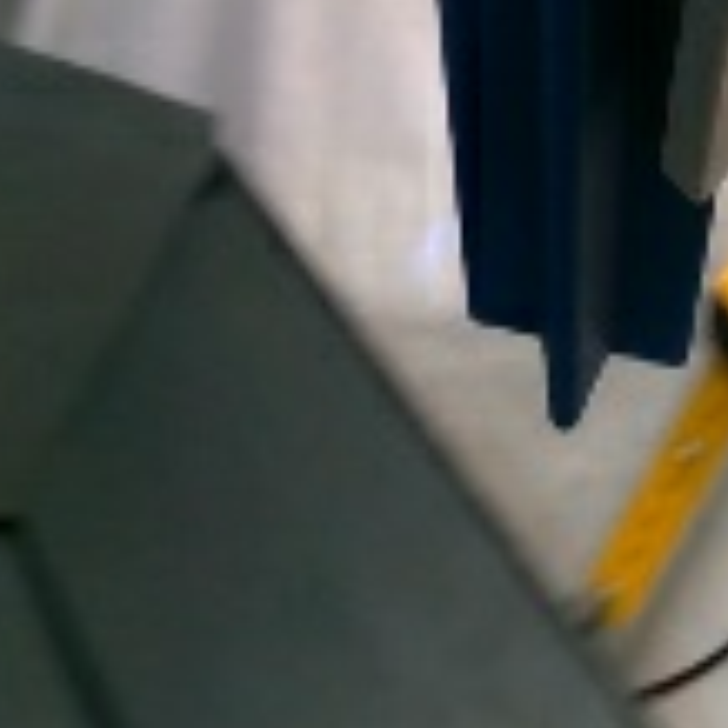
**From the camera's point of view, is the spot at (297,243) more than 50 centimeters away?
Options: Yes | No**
Yes

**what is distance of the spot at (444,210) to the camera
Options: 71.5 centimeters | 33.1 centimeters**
71.5 centimeters

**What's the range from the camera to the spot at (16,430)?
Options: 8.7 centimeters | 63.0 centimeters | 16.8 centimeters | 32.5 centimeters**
63.0 centimeters

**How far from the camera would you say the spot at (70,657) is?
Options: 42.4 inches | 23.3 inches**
23.3 inches

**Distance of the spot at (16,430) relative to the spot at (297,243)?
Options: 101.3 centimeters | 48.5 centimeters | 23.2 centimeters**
23.2 centimeters

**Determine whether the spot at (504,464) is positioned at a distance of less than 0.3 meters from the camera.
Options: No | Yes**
No

